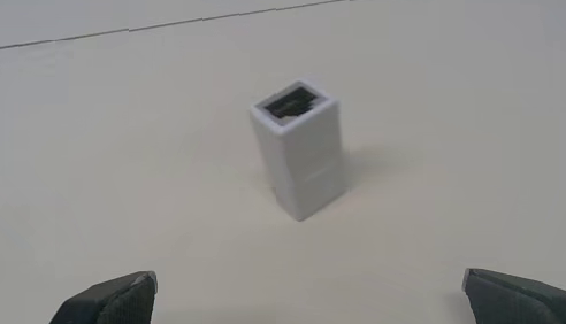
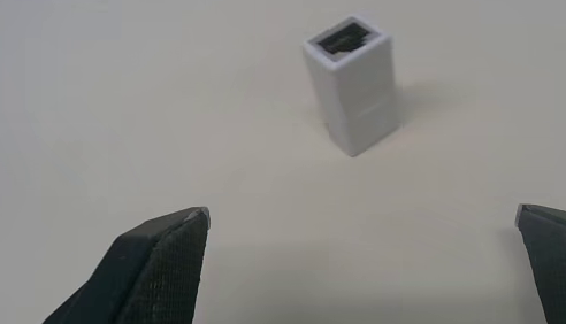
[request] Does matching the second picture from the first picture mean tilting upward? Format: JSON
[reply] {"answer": "no"}
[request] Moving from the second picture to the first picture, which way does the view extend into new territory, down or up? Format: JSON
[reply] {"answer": "up"}
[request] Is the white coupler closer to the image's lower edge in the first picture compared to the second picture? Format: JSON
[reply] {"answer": "yes"}
